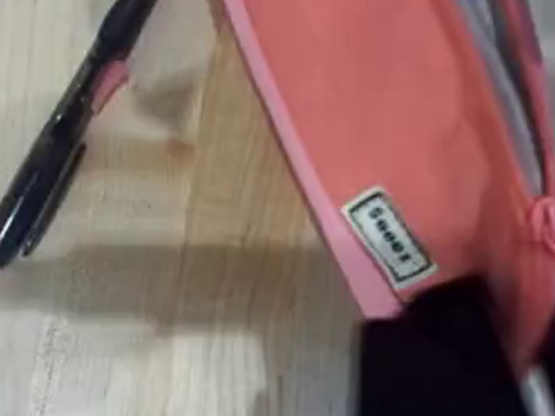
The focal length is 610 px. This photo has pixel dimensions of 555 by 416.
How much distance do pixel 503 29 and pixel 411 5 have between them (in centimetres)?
2.9

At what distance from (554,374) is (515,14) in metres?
0.104

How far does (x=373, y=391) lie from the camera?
5.45 inches

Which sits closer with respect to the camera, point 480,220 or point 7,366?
point 480,220

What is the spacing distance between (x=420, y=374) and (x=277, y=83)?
0.114 metres

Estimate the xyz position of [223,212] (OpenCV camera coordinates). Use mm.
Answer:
(-21, 2, 249)

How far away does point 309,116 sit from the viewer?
0.206 meters

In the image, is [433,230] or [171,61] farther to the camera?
[171,61]

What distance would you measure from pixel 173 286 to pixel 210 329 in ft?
0.072

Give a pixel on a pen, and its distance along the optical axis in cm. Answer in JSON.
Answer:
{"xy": [64, 124], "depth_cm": 24.4}

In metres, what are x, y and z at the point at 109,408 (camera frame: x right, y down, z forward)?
(-0.061, 0.074, 0.230)

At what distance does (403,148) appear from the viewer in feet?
0.618

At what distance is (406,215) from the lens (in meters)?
0.191

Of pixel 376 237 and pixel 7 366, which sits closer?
pixel 376 237

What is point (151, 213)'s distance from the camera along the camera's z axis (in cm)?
24.6

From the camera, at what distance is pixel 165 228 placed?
24.5 centimetres

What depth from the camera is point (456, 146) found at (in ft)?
0.588

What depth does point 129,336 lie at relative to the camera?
236mm

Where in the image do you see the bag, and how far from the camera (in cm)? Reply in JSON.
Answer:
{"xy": [383, 124], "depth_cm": 19.1}
